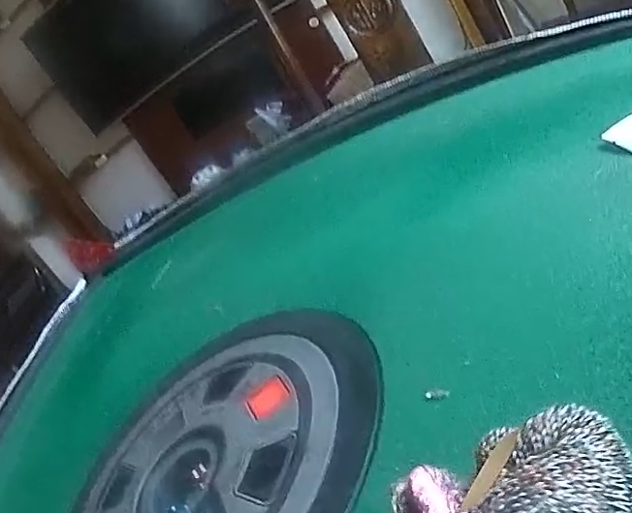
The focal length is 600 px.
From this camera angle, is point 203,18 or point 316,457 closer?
point 316,457

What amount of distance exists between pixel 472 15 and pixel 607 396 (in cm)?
206.9

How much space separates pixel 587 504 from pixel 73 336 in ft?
2.111

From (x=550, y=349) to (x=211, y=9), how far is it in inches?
92.18

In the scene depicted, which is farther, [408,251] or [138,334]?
[138,334]

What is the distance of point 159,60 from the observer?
94.64 inches

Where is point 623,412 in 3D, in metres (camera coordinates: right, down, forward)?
(0.094, 0.046, 0.162)

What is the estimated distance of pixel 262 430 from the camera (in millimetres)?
275

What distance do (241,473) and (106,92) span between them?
2608 millimetres

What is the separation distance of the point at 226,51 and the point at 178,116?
382 millimetres

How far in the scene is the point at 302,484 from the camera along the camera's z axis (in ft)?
0.745

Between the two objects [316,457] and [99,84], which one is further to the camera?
[99,84]

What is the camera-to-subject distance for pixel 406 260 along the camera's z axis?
32.2 centimetres

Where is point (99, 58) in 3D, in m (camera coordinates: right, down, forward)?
(-0.985, -0.913, 2.436)

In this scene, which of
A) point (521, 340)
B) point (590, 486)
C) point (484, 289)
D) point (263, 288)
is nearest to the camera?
point (590, 486)

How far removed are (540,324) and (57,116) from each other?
116.85 inches

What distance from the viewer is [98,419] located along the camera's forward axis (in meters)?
0.421

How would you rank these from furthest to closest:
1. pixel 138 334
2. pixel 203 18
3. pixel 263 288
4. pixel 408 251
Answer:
pixel 203 18 > pixel 138 334 > pixel 263 288 > pixel 408 251

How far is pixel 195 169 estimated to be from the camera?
9.025 ft

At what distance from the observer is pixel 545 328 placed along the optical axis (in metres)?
0.217

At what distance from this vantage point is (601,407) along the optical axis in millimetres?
170

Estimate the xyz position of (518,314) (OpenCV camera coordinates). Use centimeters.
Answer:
(8.2, 2.2, 23.4)

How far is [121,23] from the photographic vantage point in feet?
7.632
